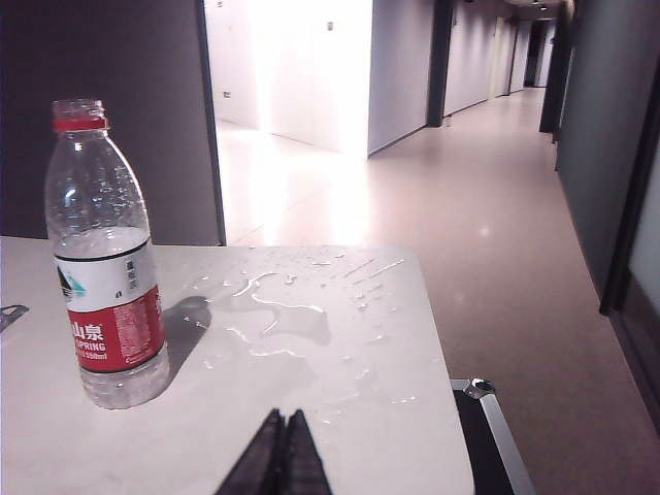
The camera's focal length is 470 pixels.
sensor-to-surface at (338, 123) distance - 5.18 m
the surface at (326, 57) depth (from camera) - 5.02 m
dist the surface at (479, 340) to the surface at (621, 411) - 0.53 m
